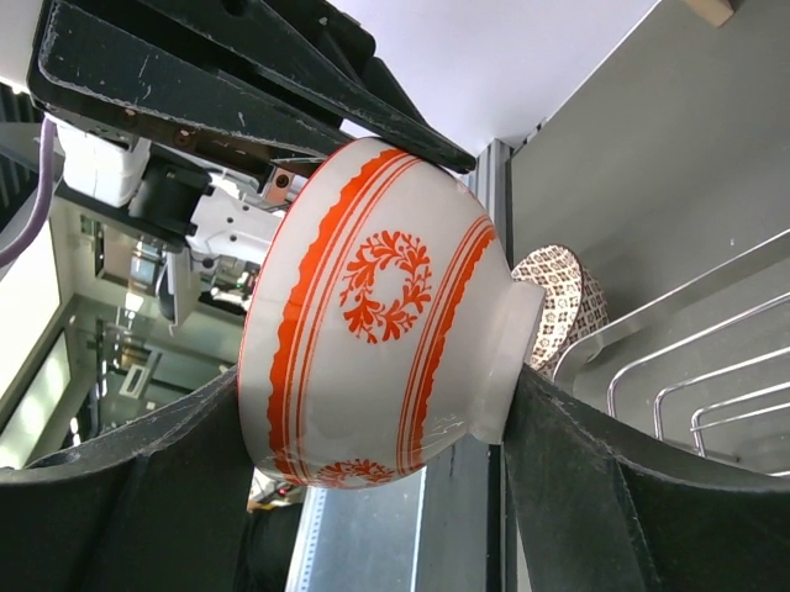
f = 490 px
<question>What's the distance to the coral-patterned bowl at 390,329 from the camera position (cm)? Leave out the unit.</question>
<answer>11.1</answer>
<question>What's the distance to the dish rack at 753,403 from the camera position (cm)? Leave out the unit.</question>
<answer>26.9</answer>
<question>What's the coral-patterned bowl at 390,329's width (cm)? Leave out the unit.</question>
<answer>6.7</answer>
